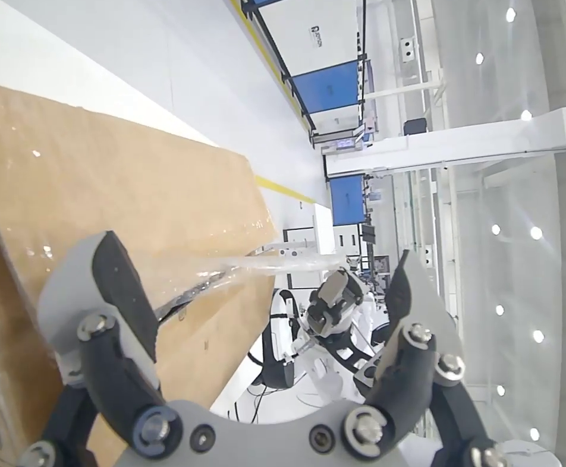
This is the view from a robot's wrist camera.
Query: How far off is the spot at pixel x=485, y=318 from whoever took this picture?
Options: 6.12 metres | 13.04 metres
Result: 6.12 metres
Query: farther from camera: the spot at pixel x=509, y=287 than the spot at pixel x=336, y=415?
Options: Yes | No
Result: Yes
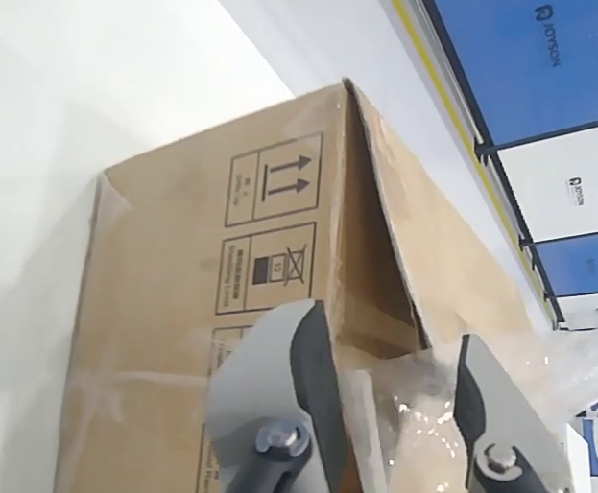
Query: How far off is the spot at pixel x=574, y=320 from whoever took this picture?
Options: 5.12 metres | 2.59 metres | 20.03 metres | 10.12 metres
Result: 5.12 metres
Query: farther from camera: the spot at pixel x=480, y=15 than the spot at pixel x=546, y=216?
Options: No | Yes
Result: No
